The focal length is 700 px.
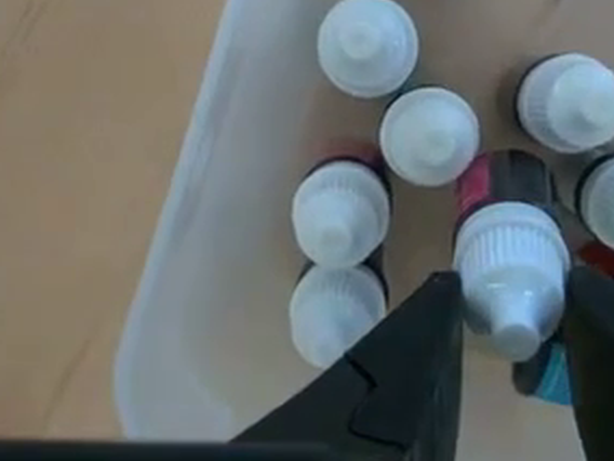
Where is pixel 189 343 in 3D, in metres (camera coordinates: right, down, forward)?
(-0.026, 0.025, 0.169)

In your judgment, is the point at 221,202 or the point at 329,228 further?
the point at 221,202

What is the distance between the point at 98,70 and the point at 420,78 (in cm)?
6.9

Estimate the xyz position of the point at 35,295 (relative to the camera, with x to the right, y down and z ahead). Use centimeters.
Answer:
(-5.9, 1.4, 17.0)

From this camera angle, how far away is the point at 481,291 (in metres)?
0.10

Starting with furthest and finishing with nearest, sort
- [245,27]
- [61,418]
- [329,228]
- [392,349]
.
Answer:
[61,418] > [245,27] > [329,228] > [392,349]

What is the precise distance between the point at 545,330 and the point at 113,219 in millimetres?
105

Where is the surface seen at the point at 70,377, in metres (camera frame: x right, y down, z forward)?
(-0.053, 0.033, 0.174)

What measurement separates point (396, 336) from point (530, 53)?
0.09 metres

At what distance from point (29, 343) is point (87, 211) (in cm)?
3.4

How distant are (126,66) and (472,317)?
9.8cm

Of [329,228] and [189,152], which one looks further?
[189,152]

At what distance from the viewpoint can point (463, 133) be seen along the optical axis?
116 millimetres

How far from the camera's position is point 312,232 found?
0.13 m

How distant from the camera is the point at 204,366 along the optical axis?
0.558 feet

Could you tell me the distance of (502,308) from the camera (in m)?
0.09

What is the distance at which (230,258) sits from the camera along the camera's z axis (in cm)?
16.4

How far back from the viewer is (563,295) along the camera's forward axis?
93 mm

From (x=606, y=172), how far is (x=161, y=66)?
0.10 metres

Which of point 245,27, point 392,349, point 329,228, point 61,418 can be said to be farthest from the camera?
point 61,418

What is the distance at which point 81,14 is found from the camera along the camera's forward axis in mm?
155

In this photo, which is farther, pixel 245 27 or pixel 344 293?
pixel 245 27

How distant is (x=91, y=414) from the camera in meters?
0.17
